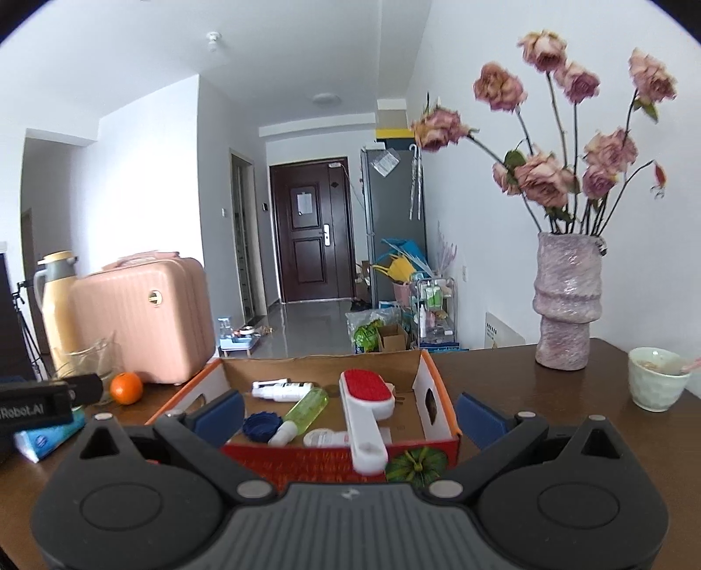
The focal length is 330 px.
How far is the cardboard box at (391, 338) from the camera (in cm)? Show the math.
Physical size ≈ 20.4 cm
Edges: (379, 339), (407, 337)
Size in the image = √((407 - 379)² + (339 - 337)²) = 28 px
Depth = focal length × physical size / size in the image = 330 × 20.4 / 28 = 240.4 cm
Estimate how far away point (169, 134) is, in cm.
233.1
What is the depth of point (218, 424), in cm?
10.6
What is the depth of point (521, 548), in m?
0.037
